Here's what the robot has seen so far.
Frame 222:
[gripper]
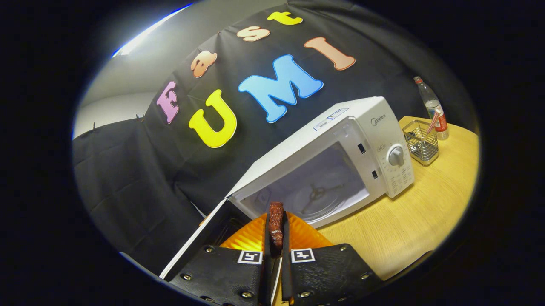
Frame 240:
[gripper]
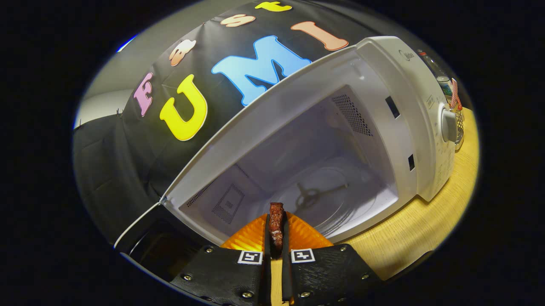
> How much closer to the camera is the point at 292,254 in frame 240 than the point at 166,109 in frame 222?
26.3 in
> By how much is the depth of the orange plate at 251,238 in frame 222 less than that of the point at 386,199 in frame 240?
1.8 in
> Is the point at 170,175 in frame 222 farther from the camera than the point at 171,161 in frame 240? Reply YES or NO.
YES
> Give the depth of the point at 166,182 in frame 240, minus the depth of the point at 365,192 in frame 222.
13.0 in
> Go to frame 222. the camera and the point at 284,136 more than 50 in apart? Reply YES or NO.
NO
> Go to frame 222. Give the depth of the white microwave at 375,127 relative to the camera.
6.9 in
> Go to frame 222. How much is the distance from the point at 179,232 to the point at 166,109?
39.3 in
